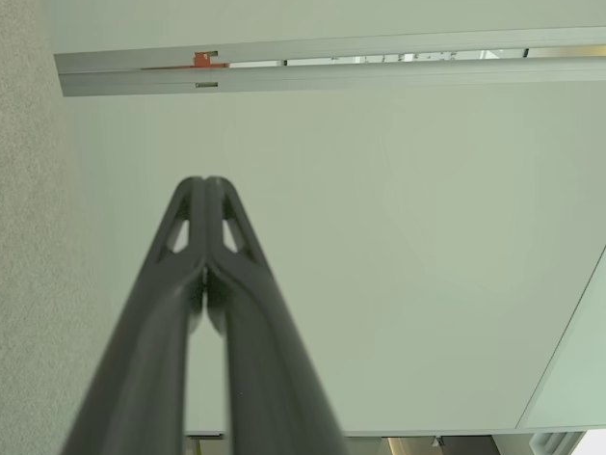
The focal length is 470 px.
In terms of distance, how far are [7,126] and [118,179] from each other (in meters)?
0.539

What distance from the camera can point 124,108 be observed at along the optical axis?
2.323 ft

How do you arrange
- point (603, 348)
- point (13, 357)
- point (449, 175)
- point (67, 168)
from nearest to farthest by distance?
point (13, 357) < point (67, 168) < point (449, 175) < point (603, 348)

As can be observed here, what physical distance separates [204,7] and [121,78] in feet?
0.561

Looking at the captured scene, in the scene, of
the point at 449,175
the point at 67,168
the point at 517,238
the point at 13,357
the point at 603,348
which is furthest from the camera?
the point at 603,348

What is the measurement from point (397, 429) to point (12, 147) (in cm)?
124.7

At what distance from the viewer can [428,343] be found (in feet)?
3.761

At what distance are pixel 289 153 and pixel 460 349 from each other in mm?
638

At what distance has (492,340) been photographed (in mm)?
1164

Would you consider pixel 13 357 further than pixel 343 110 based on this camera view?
No

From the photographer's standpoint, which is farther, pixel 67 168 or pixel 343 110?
pixel 343 110

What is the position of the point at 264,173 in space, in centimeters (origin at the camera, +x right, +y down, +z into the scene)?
(-6.4, -9.6, 82.4)

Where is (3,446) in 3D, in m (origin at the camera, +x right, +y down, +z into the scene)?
(-0.179, 0.136, 0.269)

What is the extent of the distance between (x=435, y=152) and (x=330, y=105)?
8.02 inches

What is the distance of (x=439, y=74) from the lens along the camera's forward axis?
763 millimetres

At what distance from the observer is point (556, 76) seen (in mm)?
793

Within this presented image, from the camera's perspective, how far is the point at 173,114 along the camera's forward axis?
2.394 feet

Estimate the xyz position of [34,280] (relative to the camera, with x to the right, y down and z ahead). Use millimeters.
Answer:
(-188, 40, 310)

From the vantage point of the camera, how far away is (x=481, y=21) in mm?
721

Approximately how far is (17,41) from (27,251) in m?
0.148

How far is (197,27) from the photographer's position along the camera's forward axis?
0.654 meters

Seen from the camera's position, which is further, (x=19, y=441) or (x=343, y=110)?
(x=343, y=110)

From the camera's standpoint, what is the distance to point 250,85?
28.40 inches
